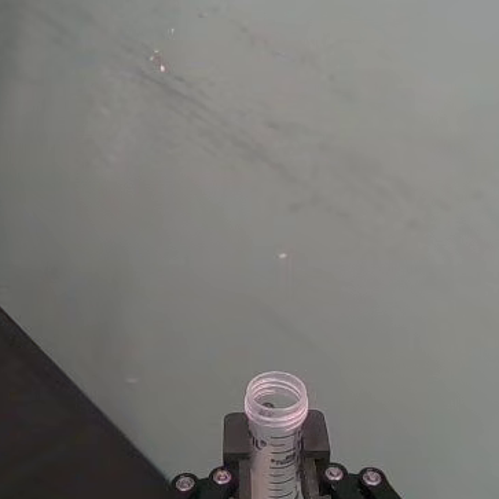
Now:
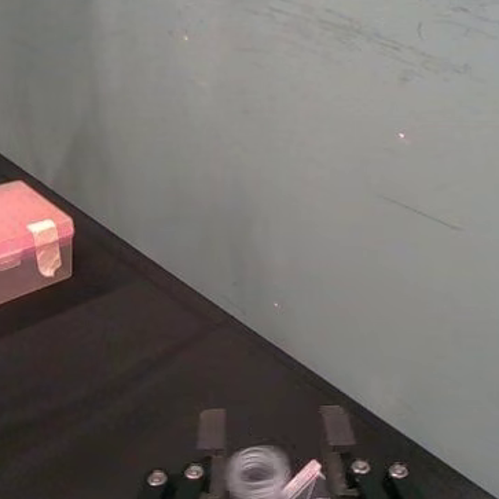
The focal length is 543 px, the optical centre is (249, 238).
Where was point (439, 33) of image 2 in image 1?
[331, 180]
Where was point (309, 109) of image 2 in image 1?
[207, 209]
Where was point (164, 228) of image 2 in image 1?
[34, 281]
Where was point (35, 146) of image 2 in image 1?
out of view
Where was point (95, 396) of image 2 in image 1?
out of view
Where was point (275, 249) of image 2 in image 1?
[145, 328]
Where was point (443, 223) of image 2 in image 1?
[303, 340]
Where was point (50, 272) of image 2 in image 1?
out of view
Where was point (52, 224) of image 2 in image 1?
out of view
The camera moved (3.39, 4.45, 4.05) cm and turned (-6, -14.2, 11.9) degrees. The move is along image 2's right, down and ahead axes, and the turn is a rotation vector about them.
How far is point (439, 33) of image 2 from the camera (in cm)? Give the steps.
Same point in image 1: (331, 180)
Lens distortion: small
With the camera's turn undone = (331, 180) rotated by (6, 14.2, -11.9) degrees = (458, 84)
Shift in y = 84 - 33 = 51 px
Pixels from centre = 84 - 238 = -154 px
Depth = (focal length * move down - pixels from centre * move ahead) / shift = (543 * 4.45 - (-154) * 4.05) / 51 = (2416.35 - (-623.7)) / 51 = 3040.05 / 51 = 59.6 cm
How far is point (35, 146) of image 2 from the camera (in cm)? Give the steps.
Same point in image 1: out of view, so can't triangulate
Depth ≈ 125.9 cm
